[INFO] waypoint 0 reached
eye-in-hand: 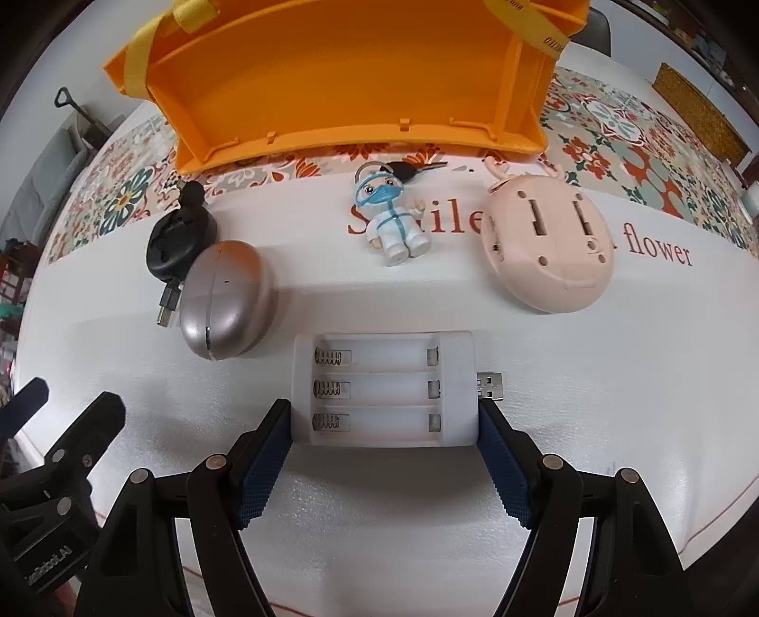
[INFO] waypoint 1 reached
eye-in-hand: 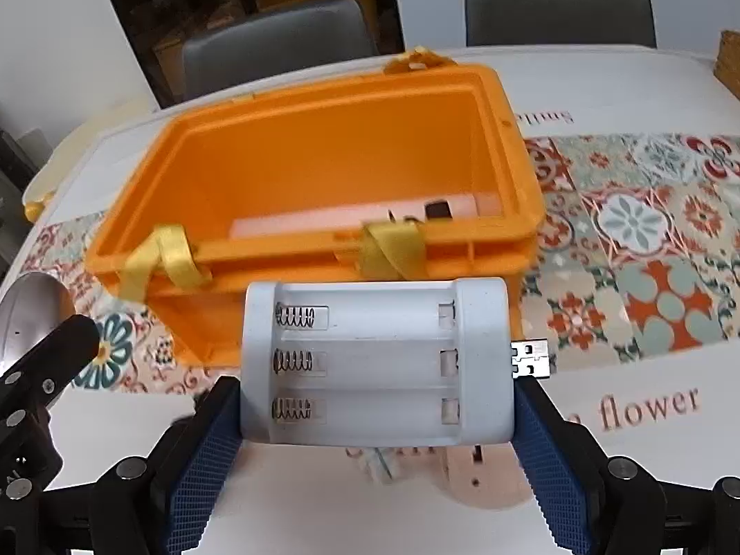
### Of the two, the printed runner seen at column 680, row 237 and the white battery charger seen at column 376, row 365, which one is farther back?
The printed runner.

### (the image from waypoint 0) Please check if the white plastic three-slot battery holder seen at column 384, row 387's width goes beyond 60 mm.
No.

